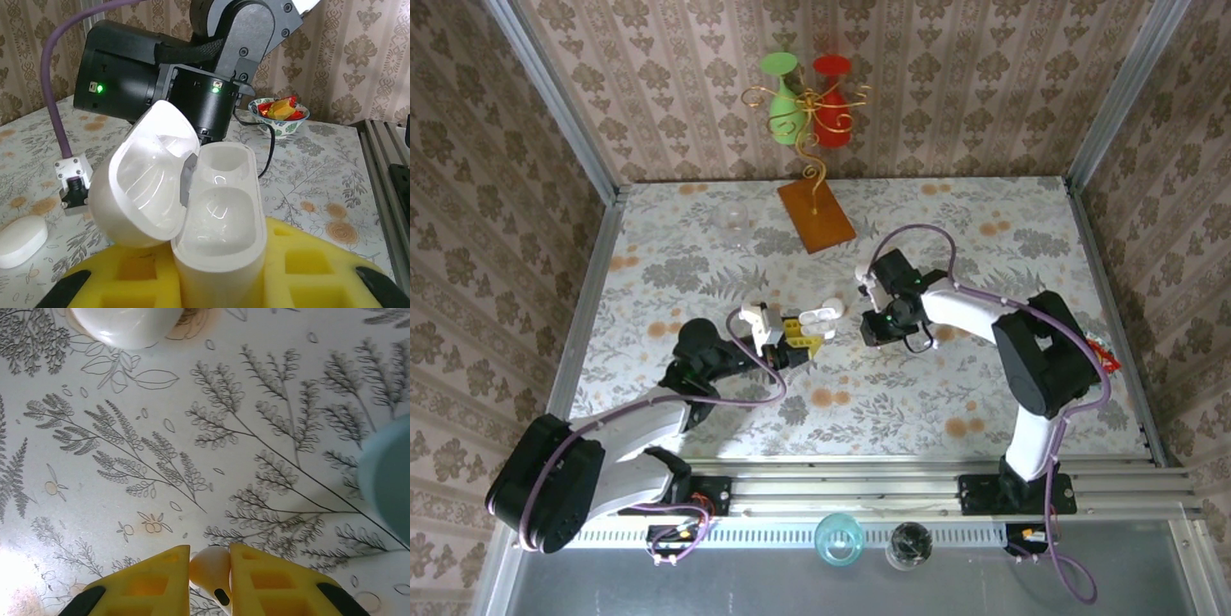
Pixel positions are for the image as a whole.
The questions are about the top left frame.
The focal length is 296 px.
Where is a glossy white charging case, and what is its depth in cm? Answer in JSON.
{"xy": [222, 226], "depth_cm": 6.8}
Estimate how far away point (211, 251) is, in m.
0.062
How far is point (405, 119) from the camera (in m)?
0.675
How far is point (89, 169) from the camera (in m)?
0.240
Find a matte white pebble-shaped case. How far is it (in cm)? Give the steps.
Position in the image: (18, 240)
Opposite edges: (7, 226), (31, 257)
Apparent span = √((31 − 7)² + (257 − 226)²) = 39 px
True span ≈ 4.4 cm
Distance from the camera = focal length × true span / apparent span = 296 × 4.4 / 39 = 33.4 cm
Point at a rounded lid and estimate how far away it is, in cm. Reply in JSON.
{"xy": [143, 172], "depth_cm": 7.0}
